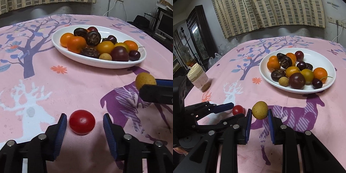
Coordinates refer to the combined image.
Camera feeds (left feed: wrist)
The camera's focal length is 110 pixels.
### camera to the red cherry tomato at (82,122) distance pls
Approximately 11.7cm

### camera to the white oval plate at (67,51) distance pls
Approximately 18.9cm

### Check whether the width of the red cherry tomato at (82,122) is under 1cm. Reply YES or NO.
NO

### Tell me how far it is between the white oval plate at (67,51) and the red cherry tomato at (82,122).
Approximately 13.2cm

